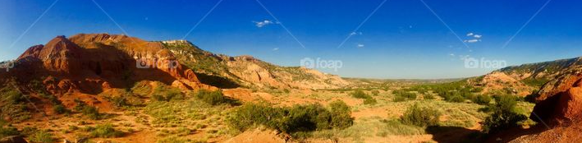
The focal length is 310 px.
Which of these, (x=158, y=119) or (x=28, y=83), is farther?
(x=28, y=83)

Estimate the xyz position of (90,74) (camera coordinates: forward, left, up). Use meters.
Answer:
(40.78, 25.74, -0.43)

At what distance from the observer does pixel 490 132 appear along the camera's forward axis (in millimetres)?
11439

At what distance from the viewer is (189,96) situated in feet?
122

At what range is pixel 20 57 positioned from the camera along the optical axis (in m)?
43.3

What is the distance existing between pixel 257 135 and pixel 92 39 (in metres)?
76.7

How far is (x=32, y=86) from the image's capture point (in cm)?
3227

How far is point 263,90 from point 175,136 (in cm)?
3382

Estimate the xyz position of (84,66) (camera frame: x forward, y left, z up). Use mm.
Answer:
(41789, 27196, 540)

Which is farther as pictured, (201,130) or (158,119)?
(158,119)

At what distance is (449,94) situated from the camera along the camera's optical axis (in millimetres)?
35126

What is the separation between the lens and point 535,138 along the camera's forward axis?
6593mm

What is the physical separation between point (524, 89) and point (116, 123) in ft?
178

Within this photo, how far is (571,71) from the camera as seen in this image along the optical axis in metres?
8.50

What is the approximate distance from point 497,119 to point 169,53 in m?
54.2

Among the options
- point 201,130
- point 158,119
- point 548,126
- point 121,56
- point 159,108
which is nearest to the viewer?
point 548,126

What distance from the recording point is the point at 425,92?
43.3 m

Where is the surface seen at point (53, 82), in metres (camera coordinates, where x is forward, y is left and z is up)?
(34.11, 25.38, -1.24)

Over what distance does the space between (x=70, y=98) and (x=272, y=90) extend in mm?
27437

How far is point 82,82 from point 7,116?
52.2ft

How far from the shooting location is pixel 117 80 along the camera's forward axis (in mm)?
42773

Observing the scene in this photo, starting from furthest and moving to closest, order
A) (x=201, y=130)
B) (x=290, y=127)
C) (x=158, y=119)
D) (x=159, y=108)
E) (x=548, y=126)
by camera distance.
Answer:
1. (x=159, y=108)
2. (x=158, y=119)
3. (x=201, y=130)
4. (x=290, y=127)
5. (x=548, y=126)

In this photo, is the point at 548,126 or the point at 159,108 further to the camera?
the point at 159,108
